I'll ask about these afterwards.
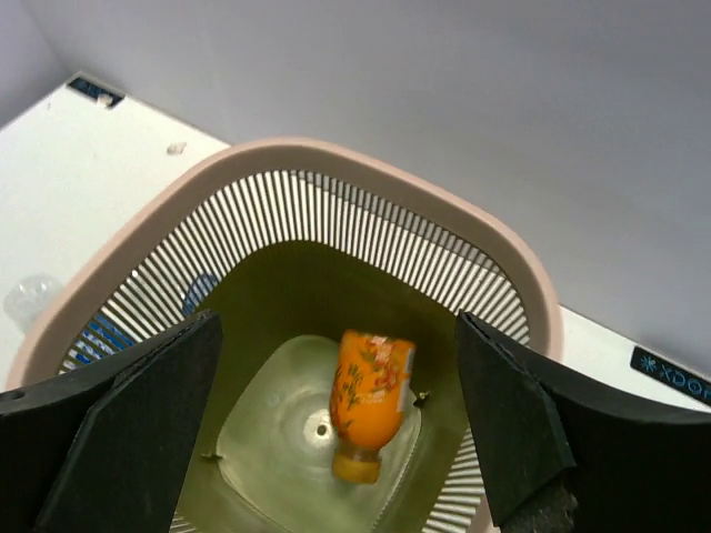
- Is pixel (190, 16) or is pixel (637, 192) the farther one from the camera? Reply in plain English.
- Between pixel (190, 16) and pixel (637, 192), the one lying at greater depth is pixel (190, 16).
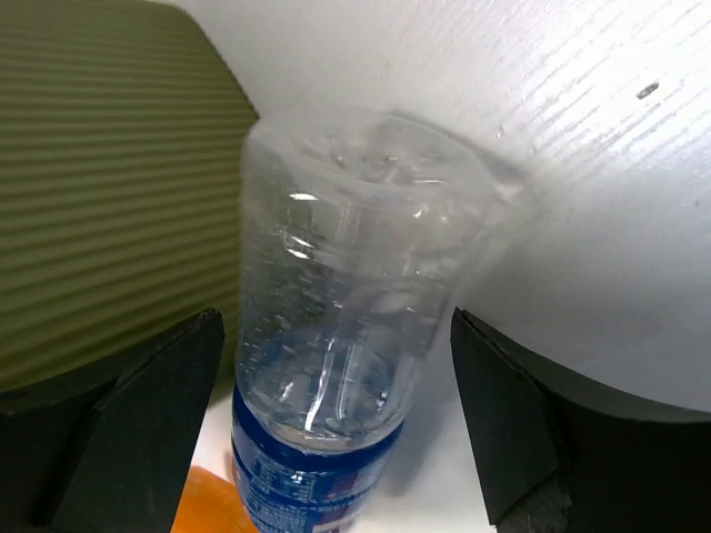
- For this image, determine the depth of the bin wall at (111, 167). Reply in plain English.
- The photo places the bin wall at (111, 167) at a depth of 0.142 m.
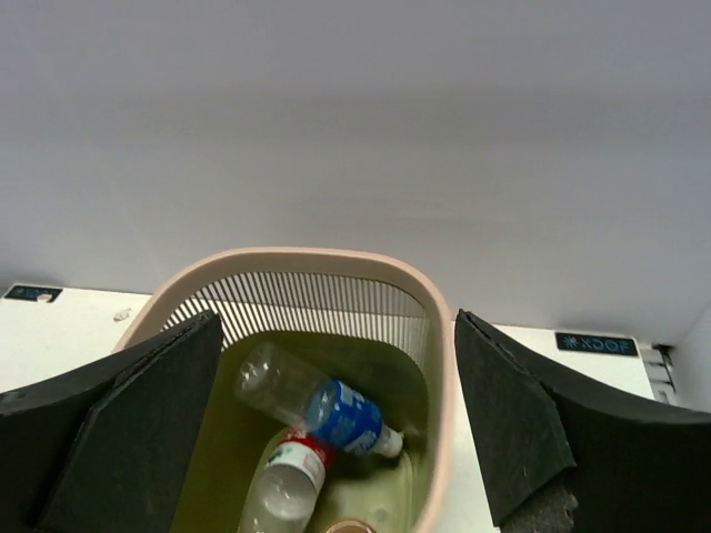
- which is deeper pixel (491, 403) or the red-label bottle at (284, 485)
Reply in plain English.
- Given pixel (491, 403) and the red-label bottle at (284, 485), the farther one from the lens is the red-label bottle at (284, 485).
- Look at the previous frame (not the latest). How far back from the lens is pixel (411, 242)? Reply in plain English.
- The distance from the camera to pixel (411, 242) is 0.137 m.
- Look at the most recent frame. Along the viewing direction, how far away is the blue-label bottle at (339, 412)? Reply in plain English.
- The camera sees the blue-label bottle at (339, 412) at a depth of 0.449 m.
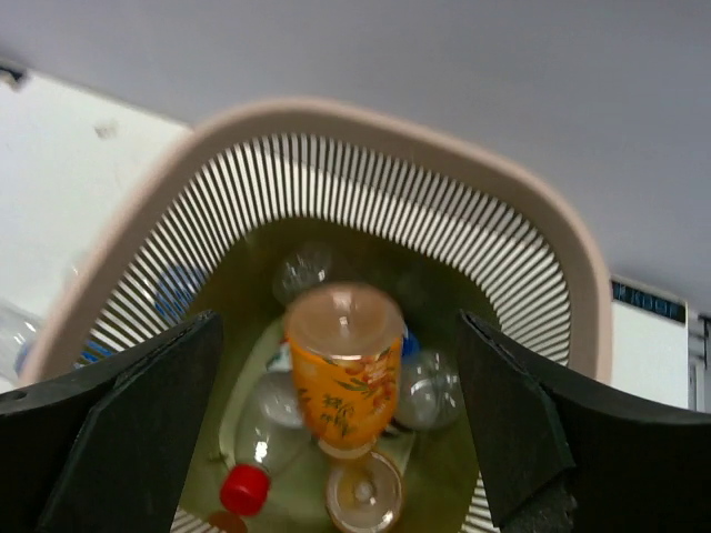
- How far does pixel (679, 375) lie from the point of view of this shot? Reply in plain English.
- The distance from the camera to pixel (679, 375) comes out to 0.532 m.
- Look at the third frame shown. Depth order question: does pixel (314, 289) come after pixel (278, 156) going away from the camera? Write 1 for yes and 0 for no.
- 0
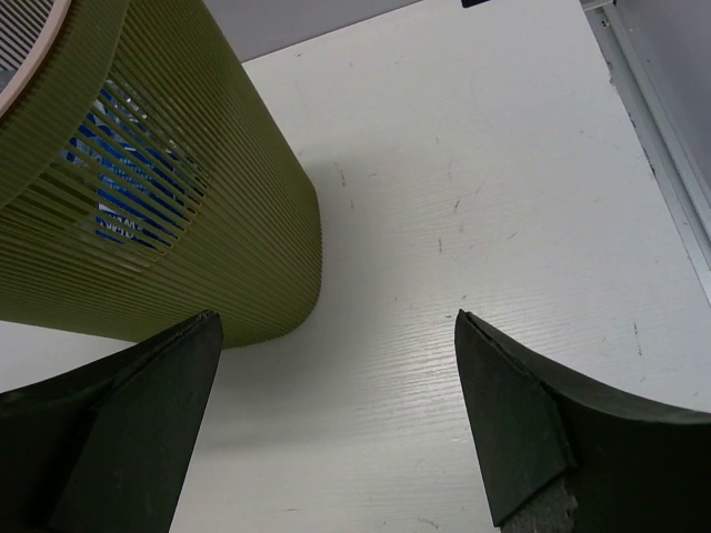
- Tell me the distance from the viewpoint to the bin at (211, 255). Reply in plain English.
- Along the camera's viewing axis, the bin at (211, 255) is 0.271 m out.
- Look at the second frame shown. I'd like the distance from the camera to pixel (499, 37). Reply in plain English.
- The distance between the lens and pixel (499, 37) is 0.113 m.
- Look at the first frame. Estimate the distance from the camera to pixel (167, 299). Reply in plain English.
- The distance between the lens and pixel (167, 299) is 0.319 m.
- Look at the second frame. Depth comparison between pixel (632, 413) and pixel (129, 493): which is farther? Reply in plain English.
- Between pixel (632, 413) and pixel (129, 493), the one lying at greater depth is pixel (129, 493).
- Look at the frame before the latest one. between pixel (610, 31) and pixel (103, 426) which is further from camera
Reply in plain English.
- Comparing pixel (610, 31) with pixel (103, 426), the object at greater depth is pixel (610, 31).
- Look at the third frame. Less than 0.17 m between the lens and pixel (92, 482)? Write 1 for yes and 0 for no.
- 1
